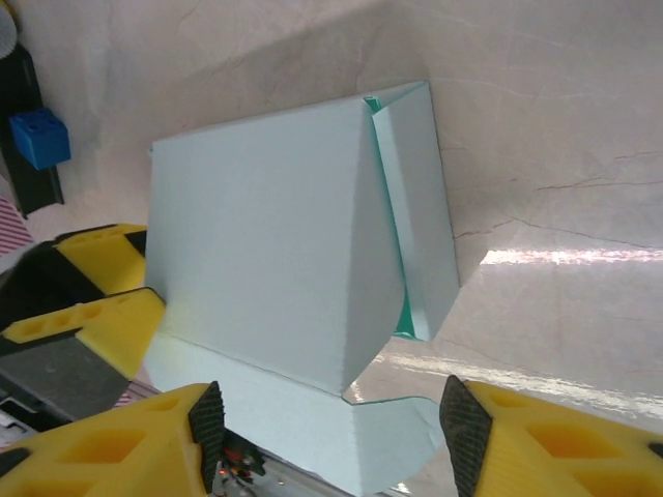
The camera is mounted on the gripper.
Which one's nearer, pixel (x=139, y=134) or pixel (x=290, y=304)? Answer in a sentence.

Of the two, pixel (x=139, y=134) and pixel (x=290, y=304), the one nearest the camera is pixel (x=290, y=304).

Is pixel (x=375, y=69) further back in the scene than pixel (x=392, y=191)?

Yes

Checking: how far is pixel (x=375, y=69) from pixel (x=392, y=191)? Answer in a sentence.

The straight-line distance between pixel (x=375, y=69) and pixel (x=392, y=191) is 2.4 inches.

